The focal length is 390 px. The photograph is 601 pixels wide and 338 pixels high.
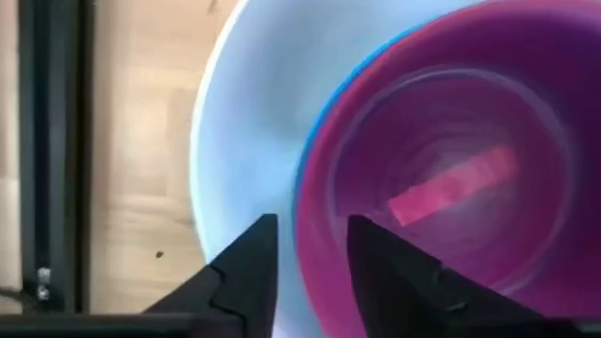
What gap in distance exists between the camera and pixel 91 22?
153 mm

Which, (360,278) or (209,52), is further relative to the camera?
(209,52)

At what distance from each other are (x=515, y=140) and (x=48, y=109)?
0.179 metres

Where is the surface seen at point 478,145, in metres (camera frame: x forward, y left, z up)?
(0.149, -0.066, 0.009)

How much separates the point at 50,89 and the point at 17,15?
1.58 inches

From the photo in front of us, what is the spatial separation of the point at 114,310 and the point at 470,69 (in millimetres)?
180

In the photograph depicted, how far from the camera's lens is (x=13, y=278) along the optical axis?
17.3cm

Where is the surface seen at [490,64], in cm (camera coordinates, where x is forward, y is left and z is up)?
(13.3, -6.3, 3.5)

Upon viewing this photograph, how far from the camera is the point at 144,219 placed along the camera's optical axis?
0.169 m

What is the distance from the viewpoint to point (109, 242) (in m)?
0.171

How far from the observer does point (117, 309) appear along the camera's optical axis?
0.577ft

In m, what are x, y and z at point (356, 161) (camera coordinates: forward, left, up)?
(0.142, -0.020, 0.003)

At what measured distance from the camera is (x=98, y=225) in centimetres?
17.0

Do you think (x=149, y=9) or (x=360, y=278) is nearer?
(x=360, y=278)

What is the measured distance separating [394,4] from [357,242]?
3.91 inches

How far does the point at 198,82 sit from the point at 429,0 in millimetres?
95

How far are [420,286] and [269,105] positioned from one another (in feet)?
0.310

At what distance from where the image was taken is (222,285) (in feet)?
0.213

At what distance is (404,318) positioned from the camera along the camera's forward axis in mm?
68

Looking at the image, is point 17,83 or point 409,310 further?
point 17,83

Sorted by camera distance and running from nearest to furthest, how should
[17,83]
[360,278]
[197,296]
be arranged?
[197,296]
[360,278]
[17,83]

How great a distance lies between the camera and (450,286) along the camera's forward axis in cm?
6.6

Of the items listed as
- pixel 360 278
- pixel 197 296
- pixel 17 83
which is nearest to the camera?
pixel 197 296
